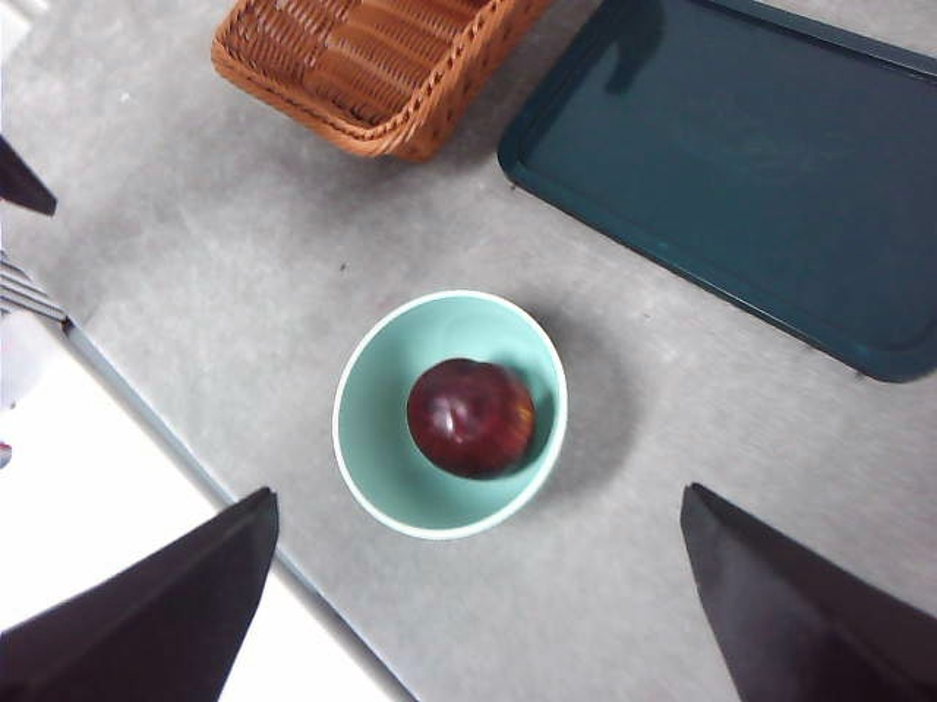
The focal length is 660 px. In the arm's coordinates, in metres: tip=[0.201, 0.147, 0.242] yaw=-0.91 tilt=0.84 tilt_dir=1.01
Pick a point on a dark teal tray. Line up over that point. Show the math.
Dark teal tray: pixel (762, 163)
Spot straight below the gripper: (645, 584)
Gap right in the picture ≈ 0.081 m
Gap up in the picture ≈ 0.210 m
Picture right, in the arm's axes = (cos(yaw), sin(yaw)) = (cos(-0.91), sin(-0.91)) = (0.614, -0.790)
Picture up, in the arm's axes = (-sin(yaw), cos(yaw)) = (0.790, 0.614)
Move = gap right · picture right + gap up · picture up = 0.081 · (0.614, -0.790) + 0.210 · (0.790, 0.614) = (0.216, 0.065) m
Goal = tip + move = (0.201, 0.147) + (0.216, 0.065) = (0.417, 0.212) m
Length of the move = √(0.216² + 0.065²) = 0.226 m
Lined up before the move (within 0.02 m)? 0.226 ≥ 0.02, so no
